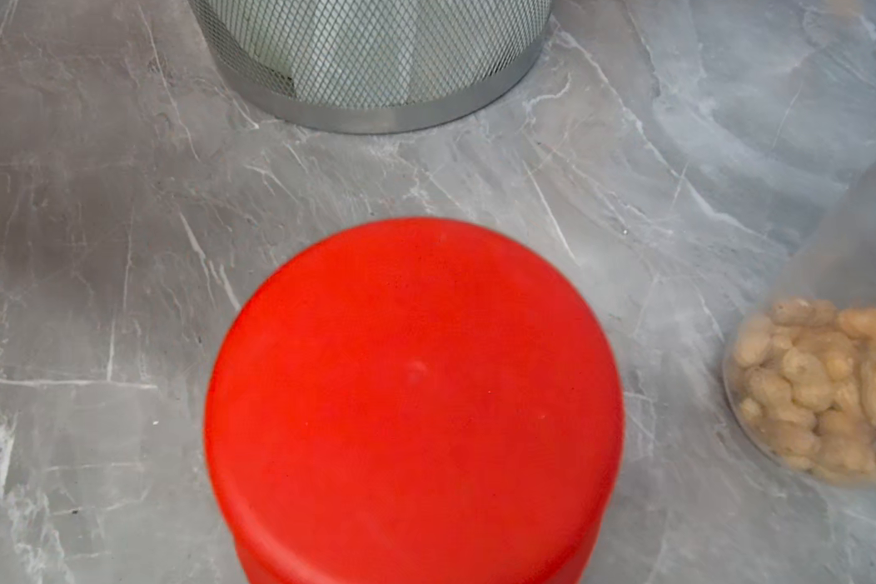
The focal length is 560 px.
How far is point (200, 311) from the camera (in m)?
0.251
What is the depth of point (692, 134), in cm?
30.8
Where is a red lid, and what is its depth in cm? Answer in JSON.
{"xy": [417, 416], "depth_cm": 8.5}
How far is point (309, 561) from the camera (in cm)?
7.5
